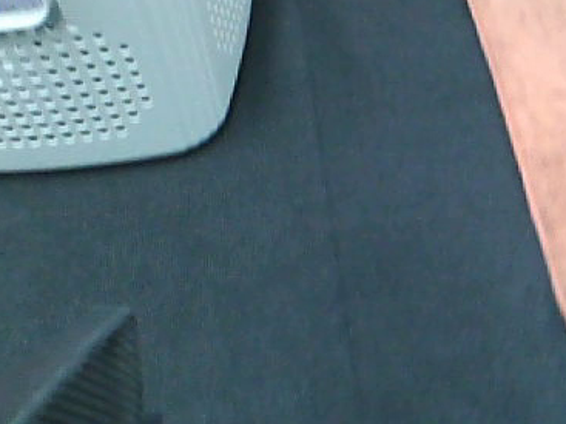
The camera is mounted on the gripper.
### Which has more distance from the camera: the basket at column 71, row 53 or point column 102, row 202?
point column 102, row 202

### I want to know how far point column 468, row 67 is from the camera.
49.3 centimeters

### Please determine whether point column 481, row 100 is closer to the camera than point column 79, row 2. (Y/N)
N

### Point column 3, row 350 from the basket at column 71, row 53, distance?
15.5 centimeters

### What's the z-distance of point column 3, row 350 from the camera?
41.3 centimeters

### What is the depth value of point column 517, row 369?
36.8 centimeters

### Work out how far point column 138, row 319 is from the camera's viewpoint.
41.3 centimeters

